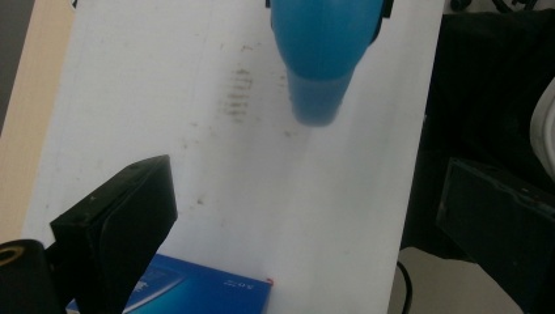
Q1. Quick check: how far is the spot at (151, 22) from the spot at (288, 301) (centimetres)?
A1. ~41.8 cm.

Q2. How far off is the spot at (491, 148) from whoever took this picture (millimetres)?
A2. ~432 mm.

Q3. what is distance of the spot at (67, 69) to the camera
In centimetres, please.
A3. ~40.6 cm.

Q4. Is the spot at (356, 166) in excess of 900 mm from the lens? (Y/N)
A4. N.

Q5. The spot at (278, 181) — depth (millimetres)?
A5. ~363 mm.

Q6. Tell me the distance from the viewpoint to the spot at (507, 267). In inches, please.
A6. ~2.7 in.

